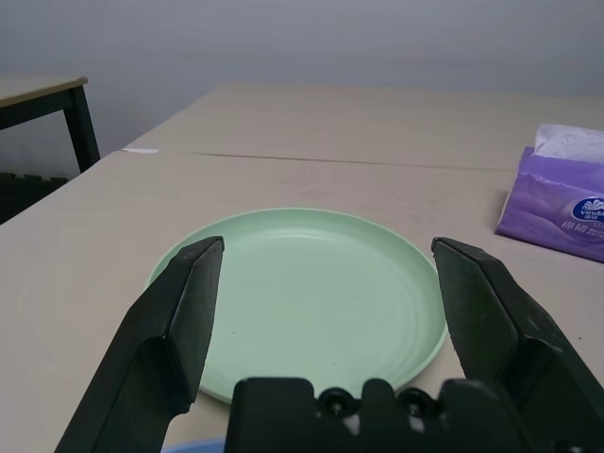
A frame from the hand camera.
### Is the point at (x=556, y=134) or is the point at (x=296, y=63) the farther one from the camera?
The point at (x=296, y=63).

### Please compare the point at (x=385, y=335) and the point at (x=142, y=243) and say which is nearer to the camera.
The point at (x=385, y=335).

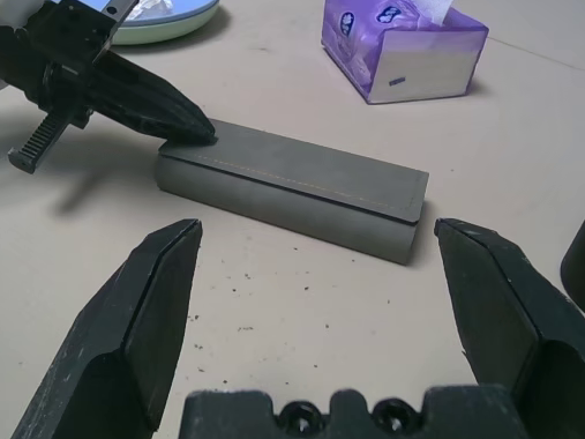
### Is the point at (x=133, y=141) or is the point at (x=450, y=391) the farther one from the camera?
The point at (x=133, y=141).

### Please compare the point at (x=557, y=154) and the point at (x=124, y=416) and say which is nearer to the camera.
The point at (x=124, y=416).

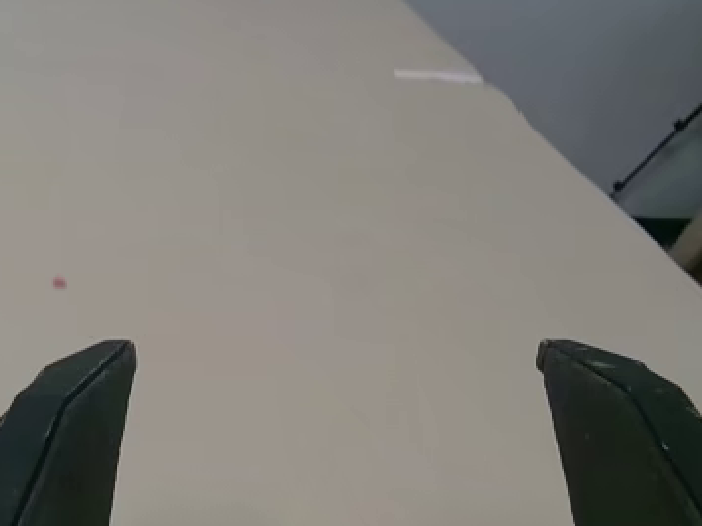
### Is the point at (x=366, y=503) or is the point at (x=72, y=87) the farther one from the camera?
The point at (x=72, y=87).

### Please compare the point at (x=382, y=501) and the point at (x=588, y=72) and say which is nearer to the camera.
The point at (x=382, y=501).

